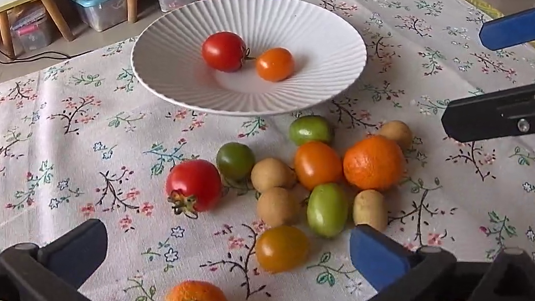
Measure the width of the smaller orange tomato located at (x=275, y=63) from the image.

That'd be about 3.5 centimetres.

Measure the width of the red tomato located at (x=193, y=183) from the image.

Just about 3.7 centimetres.

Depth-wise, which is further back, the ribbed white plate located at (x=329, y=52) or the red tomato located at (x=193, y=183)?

The ribbed white plate is farther.

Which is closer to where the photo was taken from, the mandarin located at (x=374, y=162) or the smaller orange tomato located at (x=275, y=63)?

The mandarin is closer.

